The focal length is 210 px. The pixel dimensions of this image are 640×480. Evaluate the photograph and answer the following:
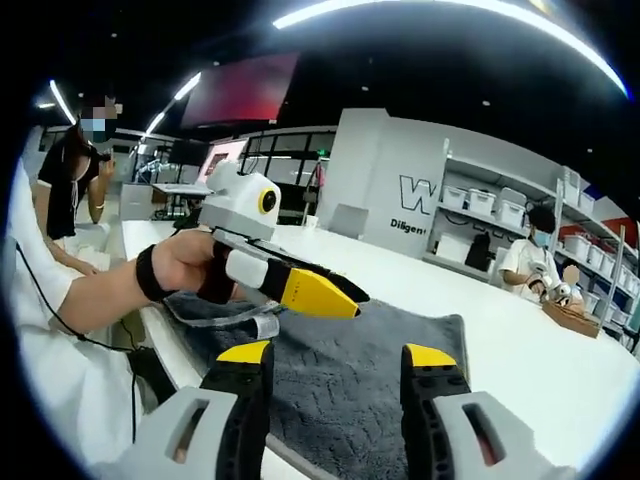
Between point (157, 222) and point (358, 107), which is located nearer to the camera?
point (157, 222)

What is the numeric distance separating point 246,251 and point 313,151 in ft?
13.885

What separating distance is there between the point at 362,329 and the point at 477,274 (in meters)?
2.154

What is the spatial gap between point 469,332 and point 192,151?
3.021 meters

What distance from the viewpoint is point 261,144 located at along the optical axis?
14.852 ft

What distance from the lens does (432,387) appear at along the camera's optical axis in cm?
6.3

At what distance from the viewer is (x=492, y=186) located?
200.9 cm

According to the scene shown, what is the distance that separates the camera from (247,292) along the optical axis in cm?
16.2

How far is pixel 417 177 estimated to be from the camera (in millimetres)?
2598

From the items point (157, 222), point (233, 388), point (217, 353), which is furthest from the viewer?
point (157, 222)

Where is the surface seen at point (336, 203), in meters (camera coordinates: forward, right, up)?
(2.923, 0.072, 0.647)

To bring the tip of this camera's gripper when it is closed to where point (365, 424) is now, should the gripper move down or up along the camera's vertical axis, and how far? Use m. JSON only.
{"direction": "down", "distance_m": 0.087}

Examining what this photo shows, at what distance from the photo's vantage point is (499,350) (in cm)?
26.4

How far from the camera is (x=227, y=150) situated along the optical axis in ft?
2.541

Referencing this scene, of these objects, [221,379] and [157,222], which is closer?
[221,379]

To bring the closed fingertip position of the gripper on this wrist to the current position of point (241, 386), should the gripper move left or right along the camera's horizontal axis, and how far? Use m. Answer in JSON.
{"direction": "left", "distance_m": 0.046}

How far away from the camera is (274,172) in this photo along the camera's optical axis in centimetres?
436.7

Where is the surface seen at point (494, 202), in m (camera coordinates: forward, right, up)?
(1.715, 1.730, 0.501)

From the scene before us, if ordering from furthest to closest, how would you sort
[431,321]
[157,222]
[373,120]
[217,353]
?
1. [373,120]
2. [157,222]
3. [431,321]
4. [217,353]

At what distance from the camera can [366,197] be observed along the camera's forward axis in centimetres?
278.6

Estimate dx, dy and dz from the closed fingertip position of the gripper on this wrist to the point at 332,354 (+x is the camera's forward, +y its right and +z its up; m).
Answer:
(0.088, -0.010, -0.062)

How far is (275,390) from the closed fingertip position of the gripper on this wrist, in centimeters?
8.8

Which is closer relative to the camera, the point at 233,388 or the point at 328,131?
the point at 233,388

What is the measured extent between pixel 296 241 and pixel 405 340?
24.12 inches

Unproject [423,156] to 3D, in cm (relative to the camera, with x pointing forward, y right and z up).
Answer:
(252.6, 127.2, 128.8)

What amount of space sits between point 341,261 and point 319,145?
3.790 meters

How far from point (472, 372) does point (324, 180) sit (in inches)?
119.13
